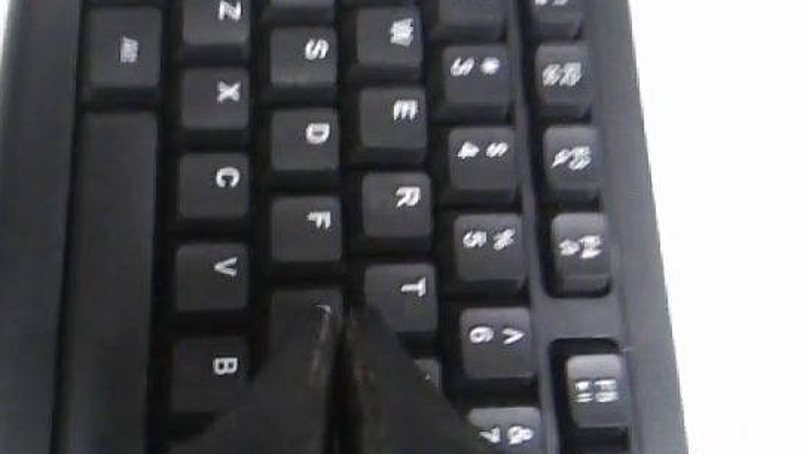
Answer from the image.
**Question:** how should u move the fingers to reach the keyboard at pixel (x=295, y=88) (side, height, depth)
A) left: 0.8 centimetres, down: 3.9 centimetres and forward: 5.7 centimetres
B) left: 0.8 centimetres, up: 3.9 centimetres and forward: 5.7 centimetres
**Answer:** B)

